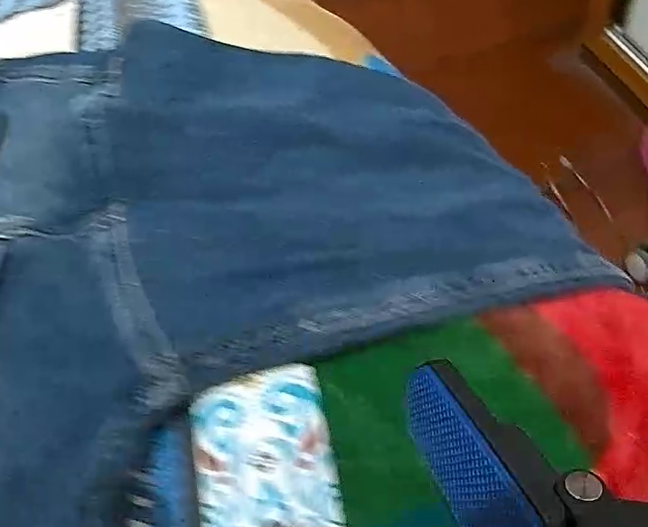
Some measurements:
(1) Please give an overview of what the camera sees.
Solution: A blue denim garment with visible seams is spread over colourful fabric with green, brown and red areas. A blue and black gripper finger reaches in from the lower right, next to a white cloth with a blue pattern. A reddish-brown floor shows at the top right.
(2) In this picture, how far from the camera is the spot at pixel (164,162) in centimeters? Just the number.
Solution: 25.0
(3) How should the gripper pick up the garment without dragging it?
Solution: Pinch a seamed edge and lift slowly.
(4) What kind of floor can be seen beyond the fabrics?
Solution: A shiny reddish-brown floor.
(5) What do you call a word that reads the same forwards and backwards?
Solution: A palindrome.
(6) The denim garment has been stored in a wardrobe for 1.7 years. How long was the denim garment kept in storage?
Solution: 1.7 years
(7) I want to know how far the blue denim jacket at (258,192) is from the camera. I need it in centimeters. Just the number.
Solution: 24.6
